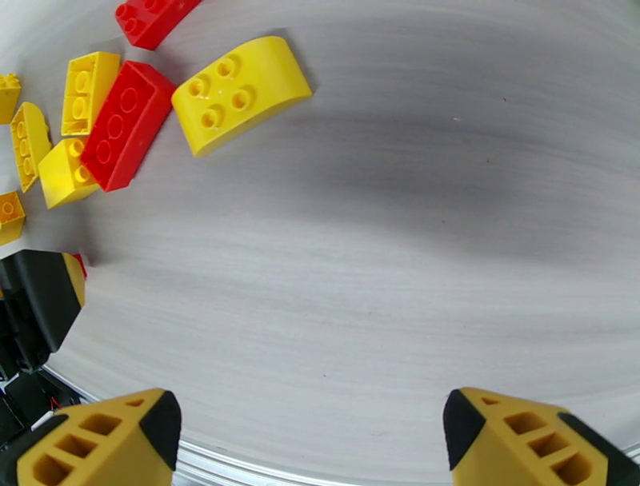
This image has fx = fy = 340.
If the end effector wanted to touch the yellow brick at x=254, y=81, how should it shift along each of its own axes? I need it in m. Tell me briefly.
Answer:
That's 0.027 metres left, 0.087 metres up and 0.079 metres forward.
